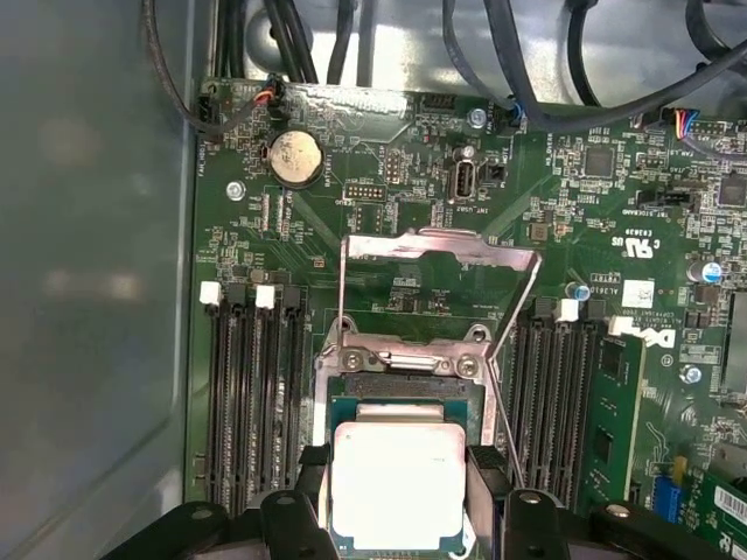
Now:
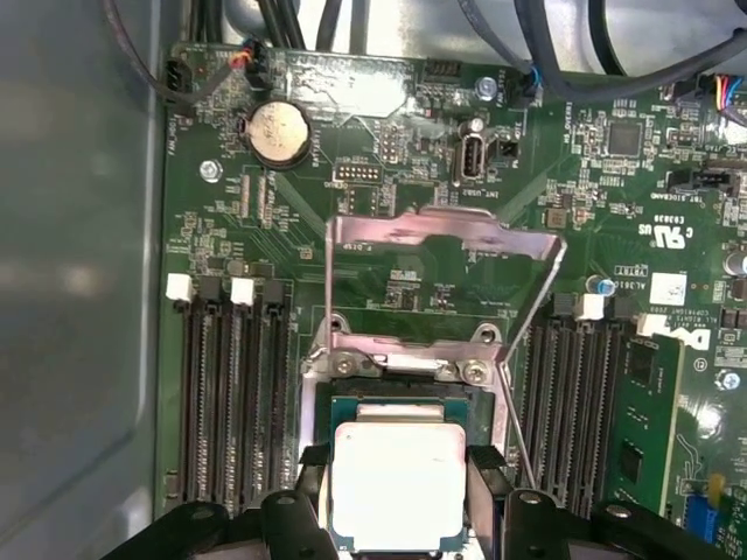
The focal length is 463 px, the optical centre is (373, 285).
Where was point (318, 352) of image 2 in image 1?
[329, 349]
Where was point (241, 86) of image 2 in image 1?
[262, 116]
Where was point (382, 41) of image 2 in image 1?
[386, 76]
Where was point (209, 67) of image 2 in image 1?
[235, 100]
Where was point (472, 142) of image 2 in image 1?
[464, 167]
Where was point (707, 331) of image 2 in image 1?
[673, 331]
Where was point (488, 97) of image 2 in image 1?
[479, 125]
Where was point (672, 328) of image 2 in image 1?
[642, 328]
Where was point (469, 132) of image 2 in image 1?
[462, 158]
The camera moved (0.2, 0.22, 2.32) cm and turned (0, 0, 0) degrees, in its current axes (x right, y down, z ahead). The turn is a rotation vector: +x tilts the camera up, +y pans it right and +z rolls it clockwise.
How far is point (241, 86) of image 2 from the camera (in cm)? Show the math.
Match in image 1: (262, 116)
Lens distortion: small
With the camera's turn undone = (262, 116) rotated by (0, 0, 0) degrees = (262, 116)
Shift in y = 116 - 86 = 30 px
Pixels from centre = 116 - 285 = -169 px
Depth = (focal length × move down - pixels from centre × move ahead) / shift = (463 × 0.22 - (-169) × 2.32) / 30 = (101.86 - (-392.08)) / 30 = 493.94 / 30 = 16.5 cm
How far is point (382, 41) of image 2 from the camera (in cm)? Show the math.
Match in image 1: (386, 76)
Lens distortion: small
With the camera's turn undone = (386, 76) rotated by (0, 0, 0) degrees = (386, 76)
Shift in y = 76 - 41 = 35 px
Pixels from centre = 76 - 285 = -209 px
Depth = (focal length × move down - pixels from centre × move ahead) / shift = (463 × 0.22 - (-209) × 2.32) / 35 = (101.86 - (-484.88)) / 35 = 586.74 / 35 = 16.8 cm
